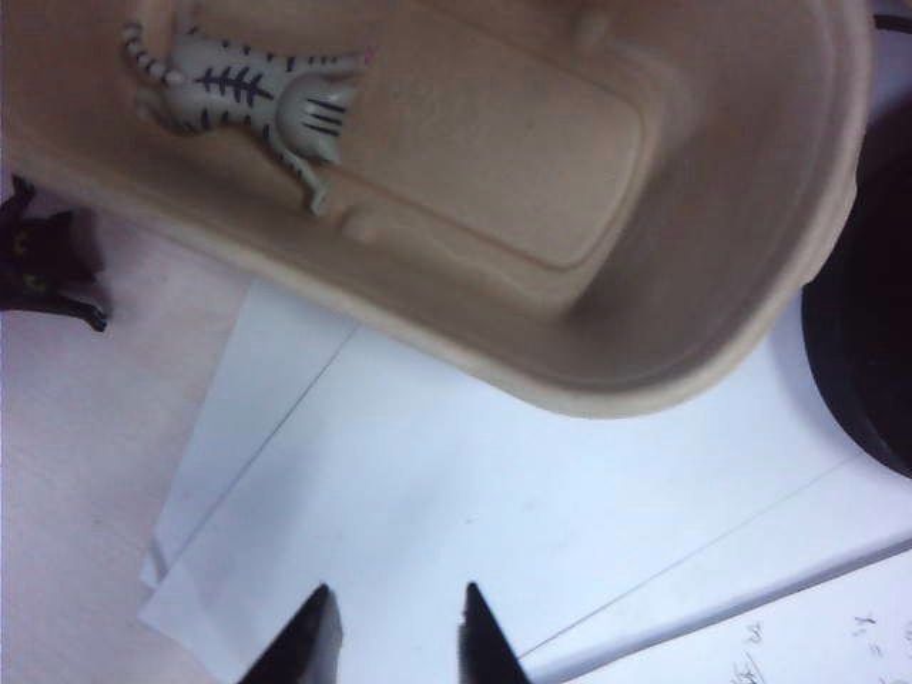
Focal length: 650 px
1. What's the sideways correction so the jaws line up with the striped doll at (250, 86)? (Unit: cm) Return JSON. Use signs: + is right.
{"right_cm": -4.6}
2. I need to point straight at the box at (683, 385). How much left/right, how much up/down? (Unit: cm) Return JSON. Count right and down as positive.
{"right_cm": 5.3, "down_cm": -0.4}
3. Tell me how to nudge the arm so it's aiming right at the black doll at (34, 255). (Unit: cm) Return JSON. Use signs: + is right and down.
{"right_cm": -10.5, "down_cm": -1.2}
